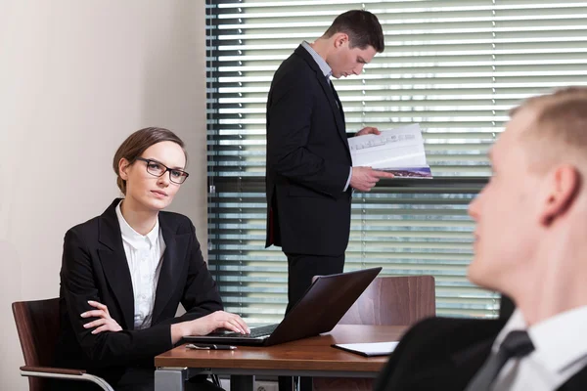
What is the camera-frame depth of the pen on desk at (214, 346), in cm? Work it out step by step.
Edge pixels: (186, 346), (236, 347)
Physical size parallel to the image plane: about 13.3 cm
Apparent size = sqrt((236 - 186)^2 + (347 - 346)^2) = 50 px
Focal length: about 820 px
Depth = focal length * physical size / apparent size = 820 * 13.3 / 50 = 218.1 cm
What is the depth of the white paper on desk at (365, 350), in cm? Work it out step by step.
Edge pixels: (332, 346), (398, 343)
Physical size parallel to the image plane: about 16.8 cm
Apparent size = sqrt((398 - 332)^2 + (346 - 343)^2) = 66 px
Depth = focal length * physical size / apparent size = 820 * 16.8 / 66 = 208.7 cm
